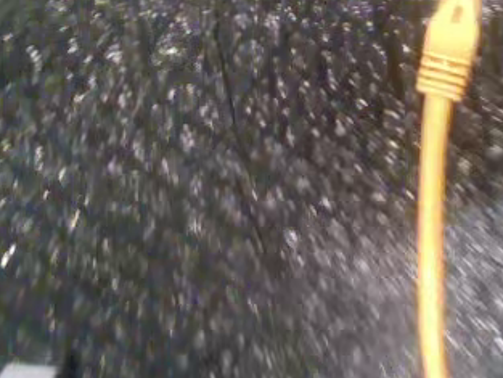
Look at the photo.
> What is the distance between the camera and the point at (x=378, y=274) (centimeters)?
It's roughly 27.3 centimeters from the lens.
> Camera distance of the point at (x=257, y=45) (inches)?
Around 10.2 inches.
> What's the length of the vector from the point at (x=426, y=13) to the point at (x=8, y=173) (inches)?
Around 4.9 inches, point to point.
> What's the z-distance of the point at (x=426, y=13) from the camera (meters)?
Somewhere near 0.242 meters.
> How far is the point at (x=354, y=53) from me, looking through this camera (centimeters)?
It's about 25.3 centimeters away.
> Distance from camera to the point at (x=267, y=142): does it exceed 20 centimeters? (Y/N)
Y
